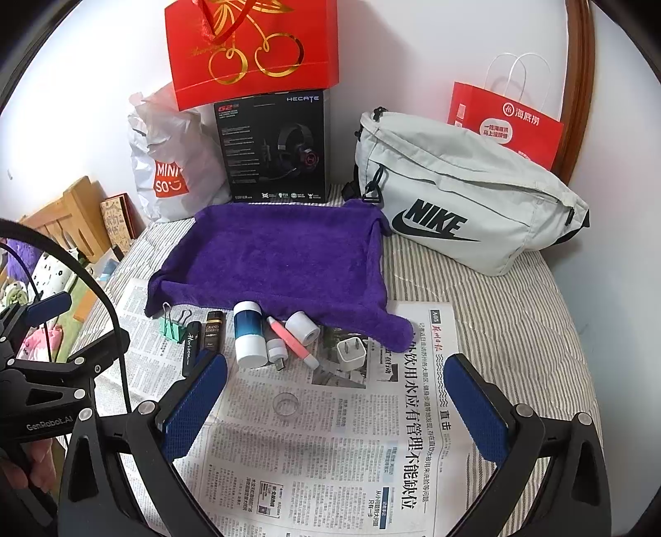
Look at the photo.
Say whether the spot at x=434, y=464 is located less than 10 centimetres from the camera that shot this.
No.

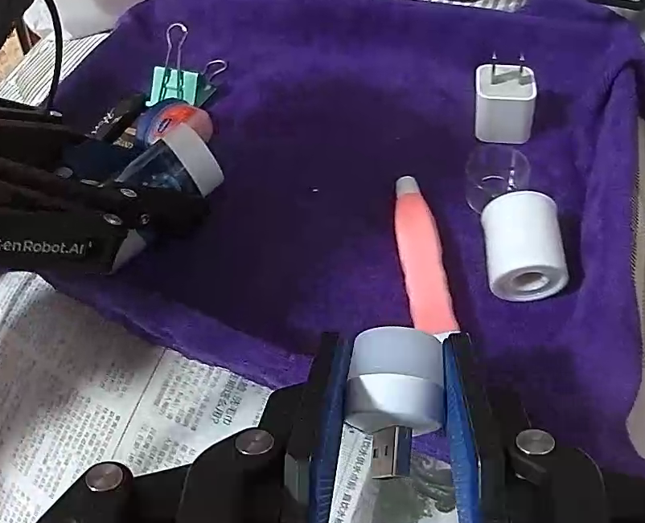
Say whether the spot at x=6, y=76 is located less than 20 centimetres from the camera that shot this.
No.

